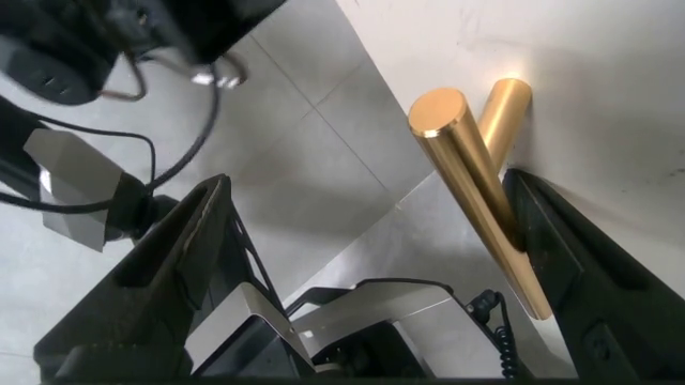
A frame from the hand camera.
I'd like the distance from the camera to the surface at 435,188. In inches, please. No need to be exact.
36 inches
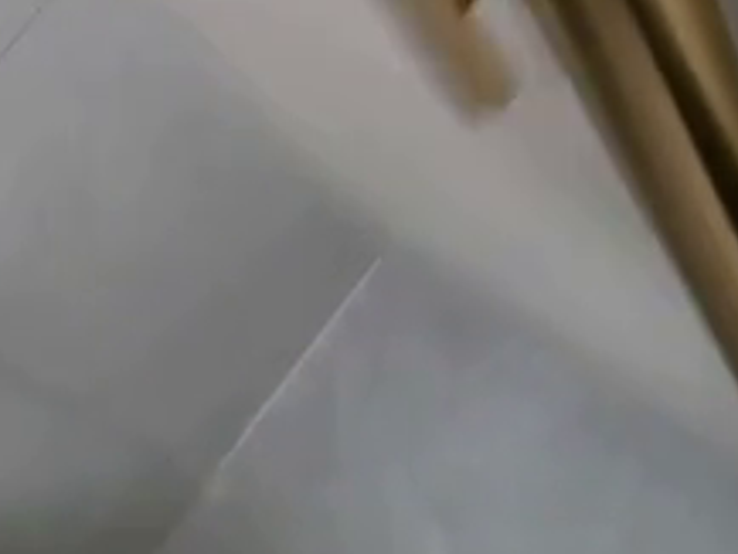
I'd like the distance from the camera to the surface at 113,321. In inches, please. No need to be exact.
29 inches
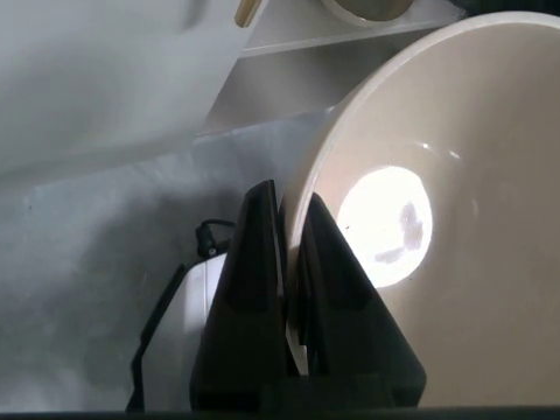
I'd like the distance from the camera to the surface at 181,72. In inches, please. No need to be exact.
13 inches
